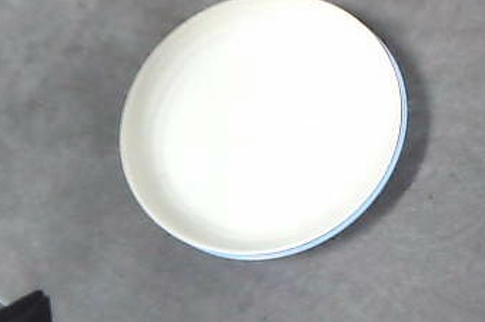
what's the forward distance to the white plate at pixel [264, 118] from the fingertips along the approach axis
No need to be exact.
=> 34 cm
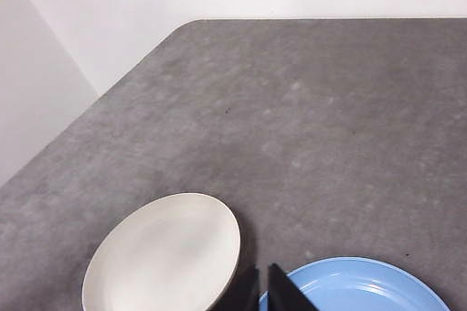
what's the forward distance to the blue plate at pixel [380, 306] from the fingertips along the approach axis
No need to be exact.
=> 21 cm
